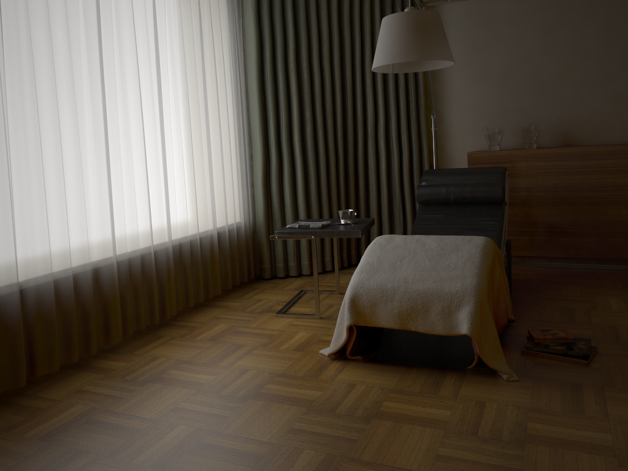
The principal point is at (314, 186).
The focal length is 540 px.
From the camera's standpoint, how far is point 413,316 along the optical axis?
235cm

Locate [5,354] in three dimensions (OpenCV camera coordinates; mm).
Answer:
(-1307, 708, 2292)

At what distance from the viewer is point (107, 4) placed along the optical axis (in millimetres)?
2838

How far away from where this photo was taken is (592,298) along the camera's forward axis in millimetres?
3261

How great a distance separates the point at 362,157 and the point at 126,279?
87.0 inches

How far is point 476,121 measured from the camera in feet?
15.2

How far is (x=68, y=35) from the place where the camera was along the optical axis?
2.59 meters

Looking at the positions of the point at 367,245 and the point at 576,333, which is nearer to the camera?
the point at 576,333

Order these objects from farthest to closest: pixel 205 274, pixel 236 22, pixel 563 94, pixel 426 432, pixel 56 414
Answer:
pixel 563 94 → pixel 236 22 → pixel 205 274 → pixel 56 414 → pixel 426 432

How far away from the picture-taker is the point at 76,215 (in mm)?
2648

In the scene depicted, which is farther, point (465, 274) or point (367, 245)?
point (367, 245)

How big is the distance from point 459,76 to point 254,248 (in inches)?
89.5

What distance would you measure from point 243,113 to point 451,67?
1883mm

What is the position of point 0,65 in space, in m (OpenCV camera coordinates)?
(-1.33, -0.51, 2.30)

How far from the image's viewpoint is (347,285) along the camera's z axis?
3.90m

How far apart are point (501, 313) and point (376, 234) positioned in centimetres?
196

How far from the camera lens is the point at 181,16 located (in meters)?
3.45

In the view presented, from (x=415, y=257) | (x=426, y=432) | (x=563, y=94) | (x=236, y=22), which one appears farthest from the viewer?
(x=563, y=94)

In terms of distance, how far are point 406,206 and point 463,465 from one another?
2.98m

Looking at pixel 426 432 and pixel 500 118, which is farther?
pixel 500 118

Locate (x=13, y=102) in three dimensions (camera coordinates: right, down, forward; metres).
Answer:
(-1.31, -0.37, 2.36)

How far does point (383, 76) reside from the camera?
4.52 meters

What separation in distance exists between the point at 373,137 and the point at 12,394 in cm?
307
